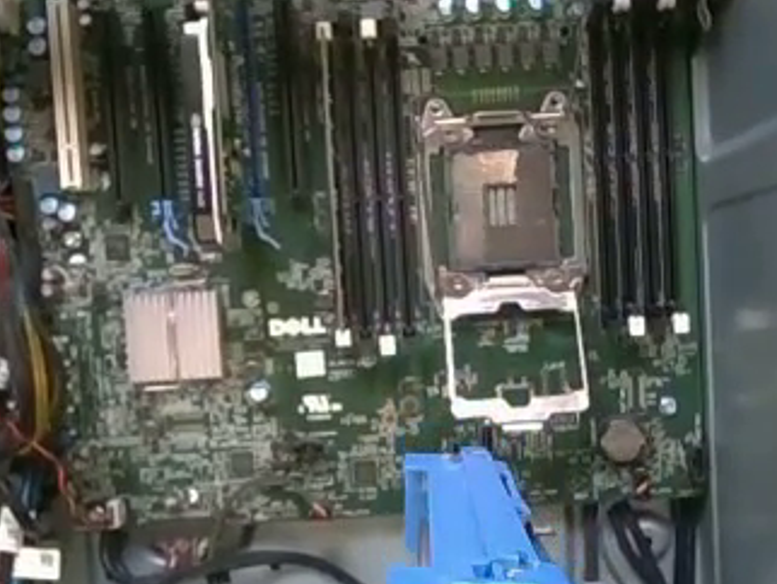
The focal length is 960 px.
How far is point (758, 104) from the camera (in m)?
0.376
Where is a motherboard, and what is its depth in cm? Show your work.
Position in the image: (348, 155)
Edges: (35, 212), (690, 173)
Apparent size = sqrt((690 - 35)^2 + (212 - 173)^2) = 656 px
True size ≈ 31.0 cm
Depth = focal length * true size / apparent size = 960 * 31.0 / 656 = 45.4 cm
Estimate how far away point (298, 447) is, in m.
0.459
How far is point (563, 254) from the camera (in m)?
0.454
